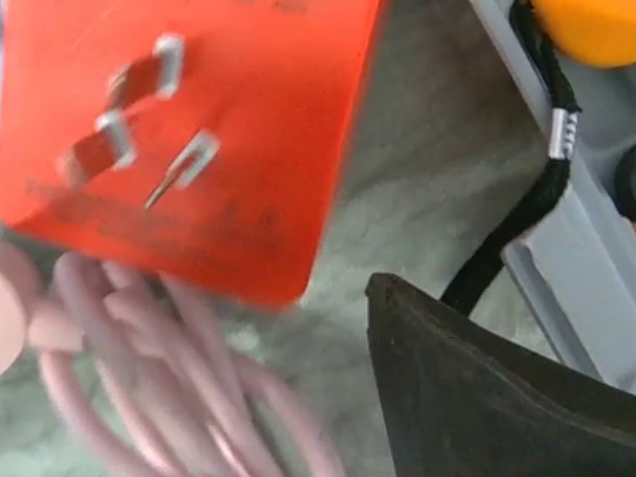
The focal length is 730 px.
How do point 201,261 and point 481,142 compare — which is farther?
point 481,142

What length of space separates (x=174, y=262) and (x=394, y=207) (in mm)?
71

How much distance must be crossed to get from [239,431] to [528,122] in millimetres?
96

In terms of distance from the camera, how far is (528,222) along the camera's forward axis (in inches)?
5.84

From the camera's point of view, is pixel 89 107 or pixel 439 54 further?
pixel 439 54

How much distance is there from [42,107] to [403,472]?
0.088 metres

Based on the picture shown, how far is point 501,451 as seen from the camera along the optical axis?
0.091 meters

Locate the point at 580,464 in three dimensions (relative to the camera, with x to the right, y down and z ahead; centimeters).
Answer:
(2.4, 2.1, 7.4)

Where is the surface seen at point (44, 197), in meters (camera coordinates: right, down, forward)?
(-0.049, -0.007, 0.124)

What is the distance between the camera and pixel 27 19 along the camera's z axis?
112 mm

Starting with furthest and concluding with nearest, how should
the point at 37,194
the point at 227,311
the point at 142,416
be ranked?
1. the point at 227,311
2. the point at 142,416
3. the point at 37,194

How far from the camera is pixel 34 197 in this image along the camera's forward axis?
12.4 centimetres

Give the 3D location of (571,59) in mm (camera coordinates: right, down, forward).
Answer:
(47, -34, 146)

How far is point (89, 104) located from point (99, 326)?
0.069 metres

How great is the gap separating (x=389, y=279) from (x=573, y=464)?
6.8 cm

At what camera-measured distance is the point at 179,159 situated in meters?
0.119

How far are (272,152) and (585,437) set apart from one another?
6.3 centimetres

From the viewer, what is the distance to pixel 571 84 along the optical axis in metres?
0.155

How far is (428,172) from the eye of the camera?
178mm

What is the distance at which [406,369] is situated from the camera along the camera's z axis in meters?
0.126

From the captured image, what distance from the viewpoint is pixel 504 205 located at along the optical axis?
18.0cm

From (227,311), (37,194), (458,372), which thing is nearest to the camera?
(458,372)

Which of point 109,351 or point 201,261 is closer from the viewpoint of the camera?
point 201,261
